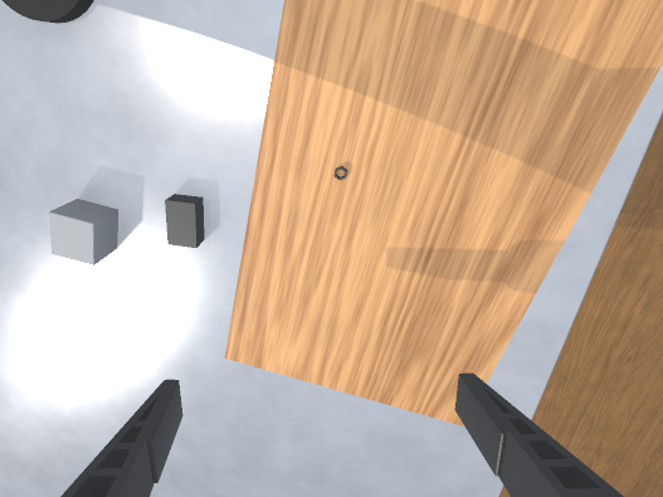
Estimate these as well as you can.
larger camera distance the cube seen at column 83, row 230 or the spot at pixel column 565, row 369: the spot at pixel column 565, row 369
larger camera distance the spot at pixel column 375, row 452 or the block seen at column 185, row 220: the spot at pixel column 375, row 452
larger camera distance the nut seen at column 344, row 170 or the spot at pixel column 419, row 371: the spot at pixel column 419, row 371
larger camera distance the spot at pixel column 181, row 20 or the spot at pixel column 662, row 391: the spot at pixel column 662, row 391
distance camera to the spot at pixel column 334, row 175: 362 mm
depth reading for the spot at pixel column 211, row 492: 534 mm
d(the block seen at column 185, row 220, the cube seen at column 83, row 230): 89 mm
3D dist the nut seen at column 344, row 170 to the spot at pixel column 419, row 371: 213 mm
